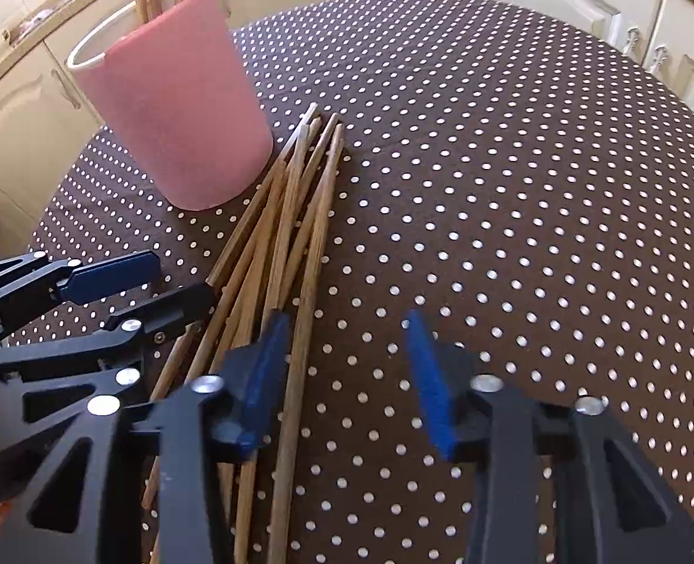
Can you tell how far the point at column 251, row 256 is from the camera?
17cm
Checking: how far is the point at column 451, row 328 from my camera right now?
14cm
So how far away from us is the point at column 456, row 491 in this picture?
12cm
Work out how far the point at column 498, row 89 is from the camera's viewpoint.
20cm
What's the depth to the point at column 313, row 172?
18cm
